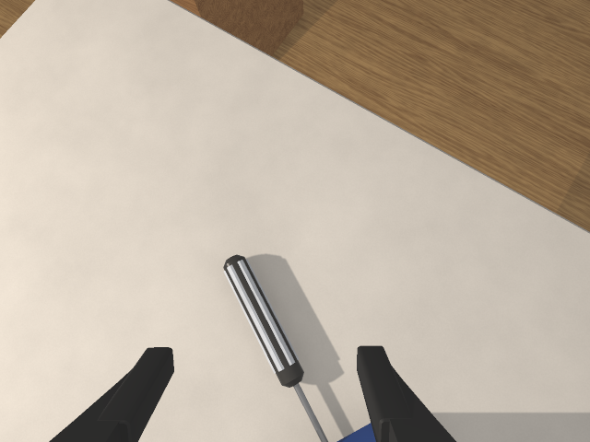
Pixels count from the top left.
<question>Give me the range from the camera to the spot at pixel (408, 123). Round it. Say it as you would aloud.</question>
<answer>one hundred twenty-three centimetres</answer>
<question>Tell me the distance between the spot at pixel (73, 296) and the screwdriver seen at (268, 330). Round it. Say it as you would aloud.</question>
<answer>twelve centimetres</answer>
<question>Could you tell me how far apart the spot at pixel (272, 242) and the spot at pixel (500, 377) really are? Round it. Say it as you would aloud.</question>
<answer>fifteen centimetres</answer>
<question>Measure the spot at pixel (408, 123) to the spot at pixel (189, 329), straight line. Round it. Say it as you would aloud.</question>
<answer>one hundred fifteen centimetres</answer>
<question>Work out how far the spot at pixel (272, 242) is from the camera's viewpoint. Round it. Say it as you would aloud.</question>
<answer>twenty-four centimetres</answer>
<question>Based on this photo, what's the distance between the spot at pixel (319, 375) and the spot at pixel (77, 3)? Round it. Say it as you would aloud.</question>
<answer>thirty-one centimetres</answer>
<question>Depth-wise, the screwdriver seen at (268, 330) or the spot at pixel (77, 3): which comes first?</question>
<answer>the screwdriver seen at (268, 330)</answer>
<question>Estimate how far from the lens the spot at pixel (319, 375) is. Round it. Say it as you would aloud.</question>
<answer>twenty-two centimetres</answer>
